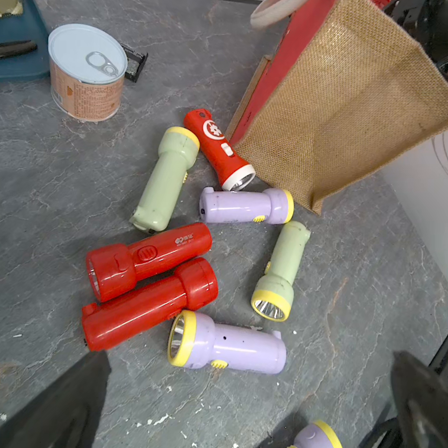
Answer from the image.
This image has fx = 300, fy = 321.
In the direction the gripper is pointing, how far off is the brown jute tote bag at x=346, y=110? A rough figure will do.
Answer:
12 inches
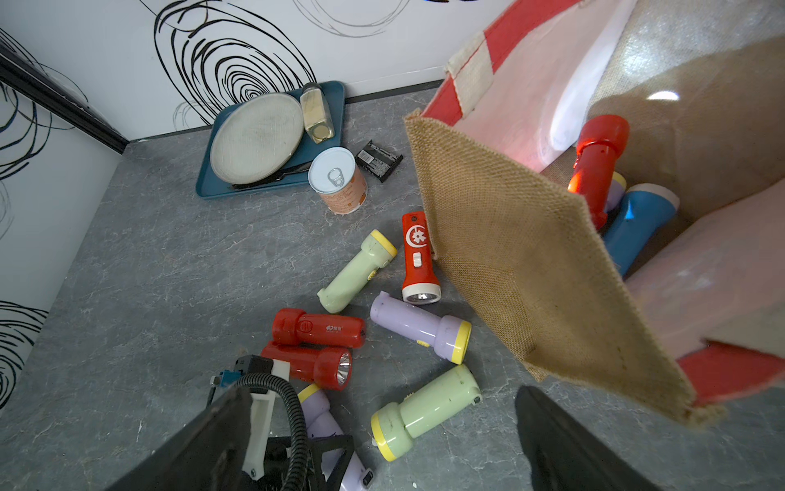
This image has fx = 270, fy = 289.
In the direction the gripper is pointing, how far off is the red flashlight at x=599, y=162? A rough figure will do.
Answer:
9 inches
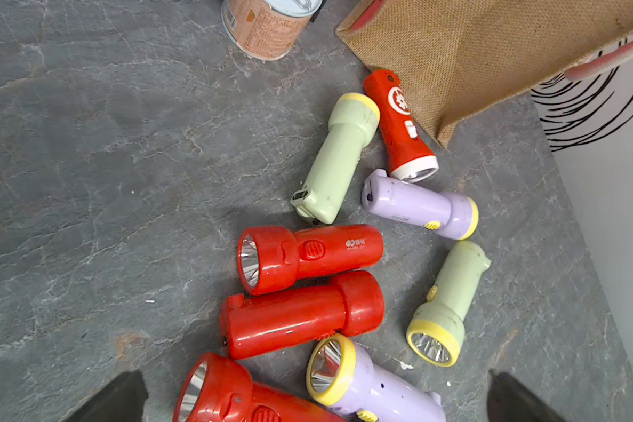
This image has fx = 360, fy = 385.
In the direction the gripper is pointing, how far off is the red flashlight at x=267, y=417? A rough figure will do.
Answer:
3 inches
